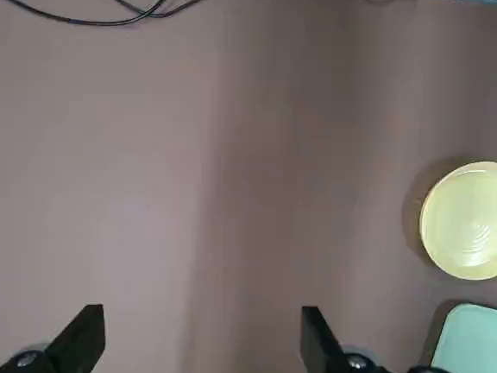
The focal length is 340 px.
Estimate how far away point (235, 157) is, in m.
0.513
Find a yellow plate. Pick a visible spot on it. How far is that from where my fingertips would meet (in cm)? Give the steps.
Where the fingertips would meet: at (204, 311), depth ≈ 15.6 cm
Yellow plate: at (459, 208), depth ≈ 52.6 cm
Forward = object depth − fingertip depth = 52.6 − 15.6 = 37.0 cm
Right of the fingertips ≈ 38.4 cm
Down from the fingertips ≈ -4.1 cm
Total distance = √(forward² + right² + down²) = √(37.0² + 38.4² + (-4.1)²) = 53.5 cm
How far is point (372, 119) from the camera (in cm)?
51.2
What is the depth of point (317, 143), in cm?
51.4
